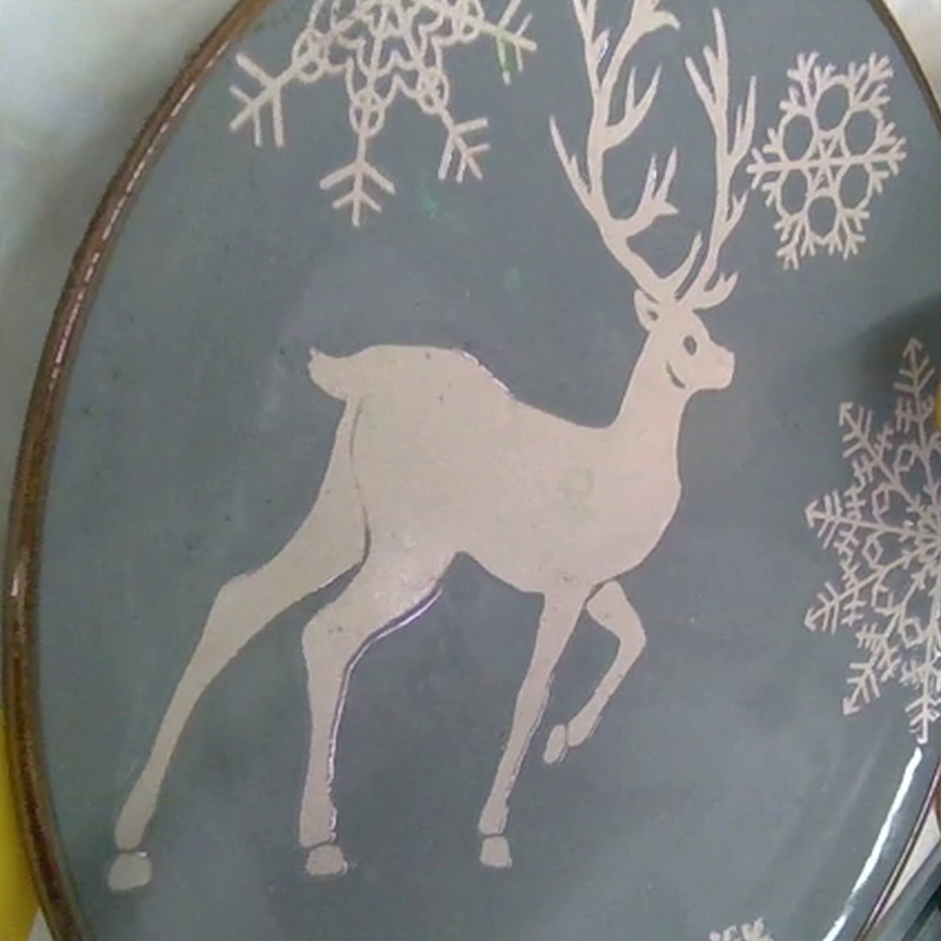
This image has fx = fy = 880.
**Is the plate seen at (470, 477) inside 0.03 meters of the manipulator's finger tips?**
No

